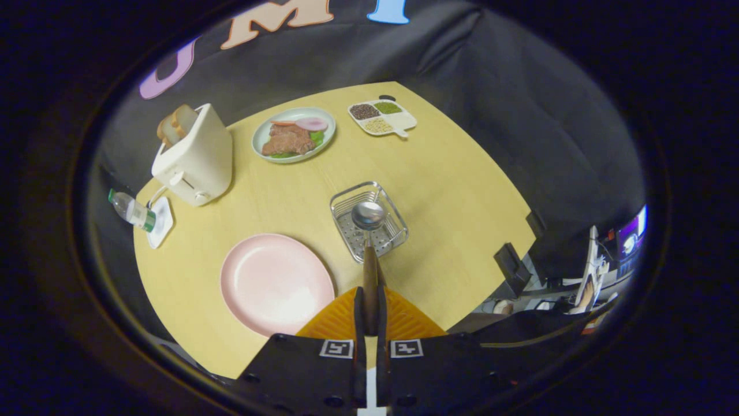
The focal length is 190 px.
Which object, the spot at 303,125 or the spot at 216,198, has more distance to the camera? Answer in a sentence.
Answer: The spot at 303,125 lies farther out.
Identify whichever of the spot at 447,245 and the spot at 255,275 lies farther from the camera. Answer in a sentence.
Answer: The spot at 447,245 is more distant.
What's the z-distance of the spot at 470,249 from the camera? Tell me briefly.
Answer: 35.1 cm from the camera.
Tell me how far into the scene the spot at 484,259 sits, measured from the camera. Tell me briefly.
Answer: 34.6 cm or so.
